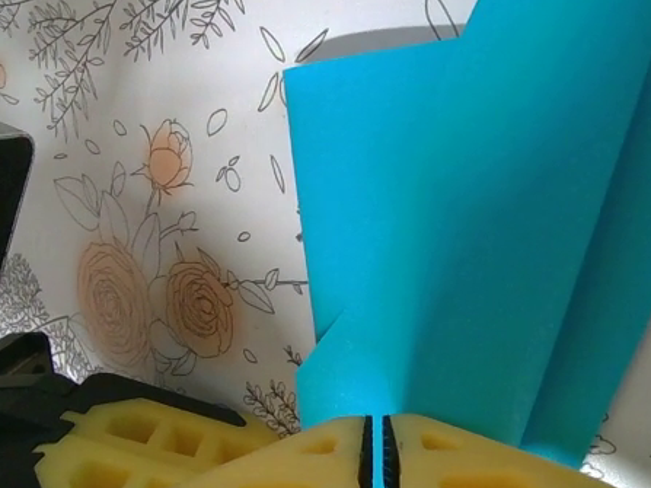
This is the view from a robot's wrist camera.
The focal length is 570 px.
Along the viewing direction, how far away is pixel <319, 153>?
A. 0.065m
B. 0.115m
B
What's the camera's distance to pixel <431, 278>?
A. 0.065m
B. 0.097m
B
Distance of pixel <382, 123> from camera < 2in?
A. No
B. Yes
A
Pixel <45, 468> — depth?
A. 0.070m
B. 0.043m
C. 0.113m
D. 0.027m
C
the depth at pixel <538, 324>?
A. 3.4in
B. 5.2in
A
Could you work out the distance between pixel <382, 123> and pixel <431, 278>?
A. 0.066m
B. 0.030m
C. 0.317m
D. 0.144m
B
